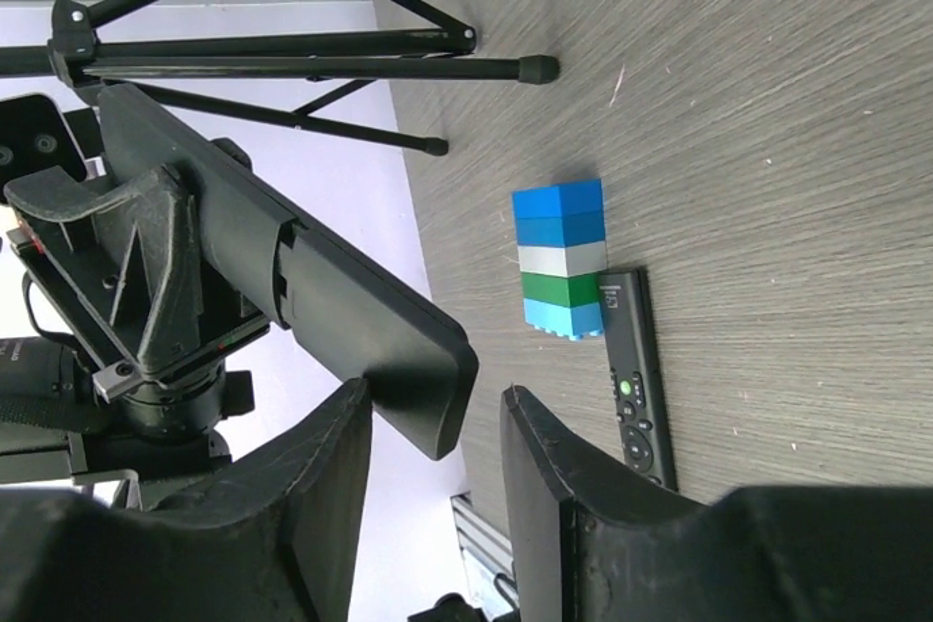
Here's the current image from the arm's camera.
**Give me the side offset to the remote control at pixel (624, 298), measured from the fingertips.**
right 10.8cm

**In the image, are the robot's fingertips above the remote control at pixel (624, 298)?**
no

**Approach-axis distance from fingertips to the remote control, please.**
15.2cm

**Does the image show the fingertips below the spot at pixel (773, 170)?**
yes

